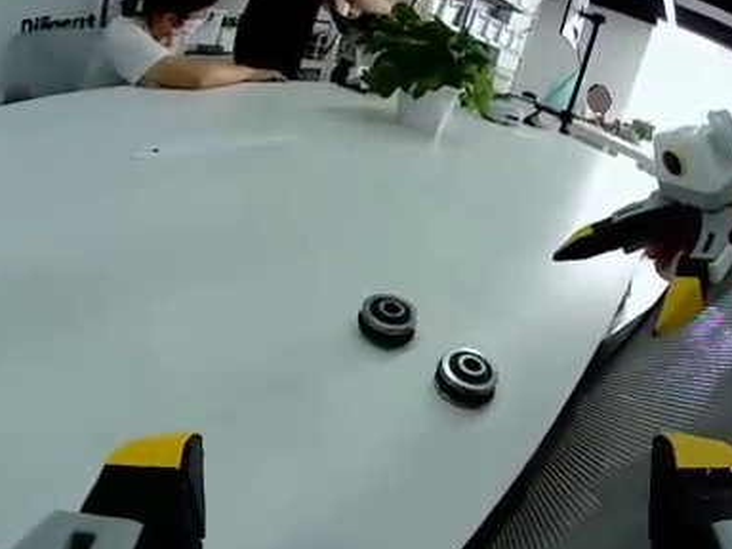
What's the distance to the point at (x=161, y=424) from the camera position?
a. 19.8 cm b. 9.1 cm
a
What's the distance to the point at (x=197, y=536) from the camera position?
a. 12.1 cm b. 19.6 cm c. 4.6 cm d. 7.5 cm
d
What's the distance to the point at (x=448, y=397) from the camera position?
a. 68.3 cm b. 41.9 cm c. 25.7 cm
c
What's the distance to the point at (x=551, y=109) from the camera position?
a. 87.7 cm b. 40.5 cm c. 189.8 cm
c
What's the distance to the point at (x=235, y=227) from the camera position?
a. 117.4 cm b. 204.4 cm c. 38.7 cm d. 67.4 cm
c
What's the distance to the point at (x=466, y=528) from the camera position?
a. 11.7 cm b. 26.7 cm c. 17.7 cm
c
